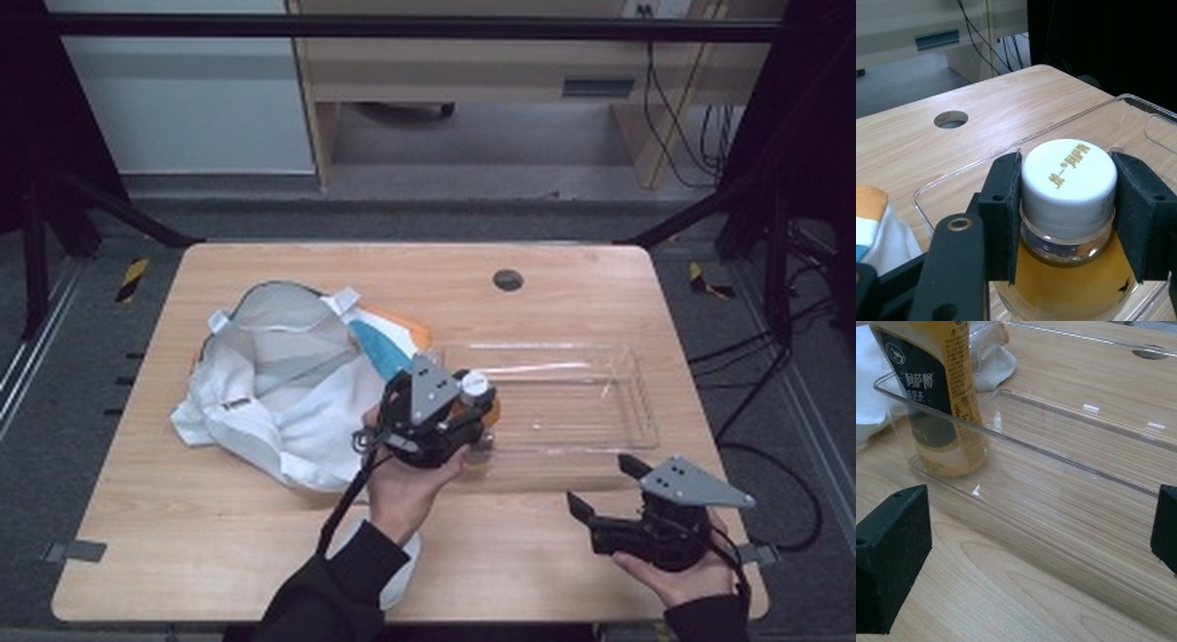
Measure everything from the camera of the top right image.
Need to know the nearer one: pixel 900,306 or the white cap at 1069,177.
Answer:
That would be pixel 900,306.
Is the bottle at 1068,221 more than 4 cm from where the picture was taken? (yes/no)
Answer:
Yes.
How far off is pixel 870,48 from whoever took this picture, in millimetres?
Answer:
Depth: 1282 mm.
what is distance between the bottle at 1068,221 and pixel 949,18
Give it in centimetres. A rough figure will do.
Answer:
Approximately 152 cm.
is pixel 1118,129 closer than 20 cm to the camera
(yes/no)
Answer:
No.
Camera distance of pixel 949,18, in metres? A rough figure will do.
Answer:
1.39 m, roughly.
